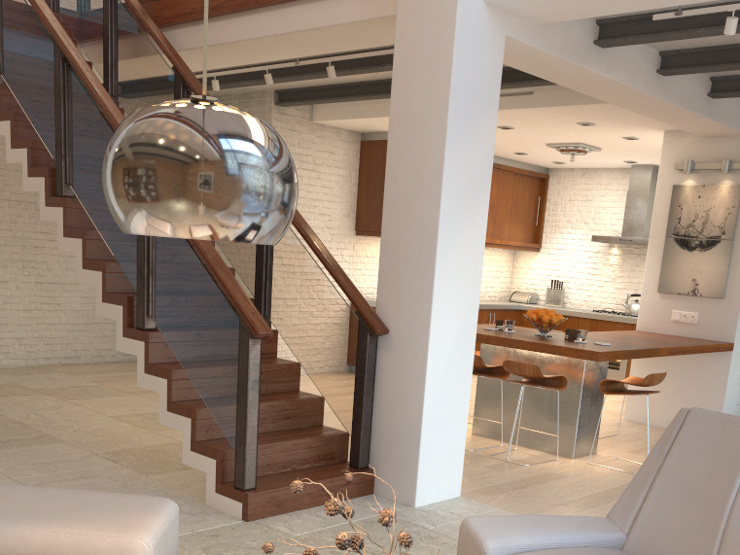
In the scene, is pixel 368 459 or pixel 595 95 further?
pixel 595 95

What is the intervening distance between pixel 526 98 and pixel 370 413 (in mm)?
3860

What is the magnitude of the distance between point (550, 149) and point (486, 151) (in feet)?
18.2

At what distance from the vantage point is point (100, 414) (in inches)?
277

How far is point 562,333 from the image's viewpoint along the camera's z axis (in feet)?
24.2

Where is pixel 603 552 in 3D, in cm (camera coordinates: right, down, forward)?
(91, 105, 314)

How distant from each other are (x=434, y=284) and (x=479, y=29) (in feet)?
4.58

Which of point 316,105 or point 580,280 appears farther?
point 580,280

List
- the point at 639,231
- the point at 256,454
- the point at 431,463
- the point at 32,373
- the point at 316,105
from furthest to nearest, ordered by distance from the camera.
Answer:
1. the point at 639,231
2. the point at 316,105
3. the point at 32,373
4. the point at 431,463
5. the point at 256,454

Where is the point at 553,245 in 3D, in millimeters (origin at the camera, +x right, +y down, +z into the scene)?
(2627, -441, 12405)

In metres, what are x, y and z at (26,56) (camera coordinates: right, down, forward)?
(-2.33, -1.45, 6.28)

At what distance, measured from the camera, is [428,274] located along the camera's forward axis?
4.96m

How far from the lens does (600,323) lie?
439 inches

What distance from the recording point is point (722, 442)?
10.1 ft

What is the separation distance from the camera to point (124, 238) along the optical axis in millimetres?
5428

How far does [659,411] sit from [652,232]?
5.73 feet

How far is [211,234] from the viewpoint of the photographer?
1.37 m

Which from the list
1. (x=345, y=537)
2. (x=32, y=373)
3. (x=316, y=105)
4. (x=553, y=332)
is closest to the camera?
(x=345, y=537)

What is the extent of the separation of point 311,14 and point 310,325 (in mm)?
2022

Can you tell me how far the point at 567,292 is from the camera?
12203 millimetres

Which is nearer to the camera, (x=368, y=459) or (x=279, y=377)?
(x=368, y=459)

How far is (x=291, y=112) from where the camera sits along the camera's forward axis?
9673 mm

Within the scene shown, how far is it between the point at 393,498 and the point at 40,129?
3485 millimetres
